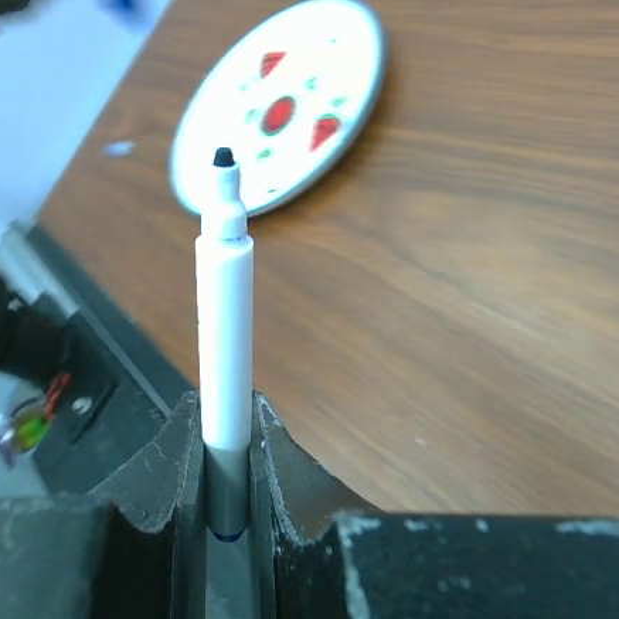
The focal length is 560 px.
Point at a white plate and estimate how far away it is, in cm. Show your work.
Pixel: (289, 95)
Edge pixels: (183, 206), (374, 14)
Span in pixels = sqrt((374 - 183)^2 + (206 - 14)^2) = 271 px
Actual span: about 20.7 cm
Distance = focal length * actual span / span in pixels = 560 * 20.7 / 271 = 42.8 cm
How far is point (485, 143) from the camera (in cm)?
33.4
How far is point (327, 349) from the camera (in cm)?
35.9
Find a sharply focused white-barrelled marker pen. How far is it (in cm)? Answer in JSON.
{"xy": [224, 247], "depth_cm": 8.6}
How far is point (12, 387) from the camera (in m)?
0.601
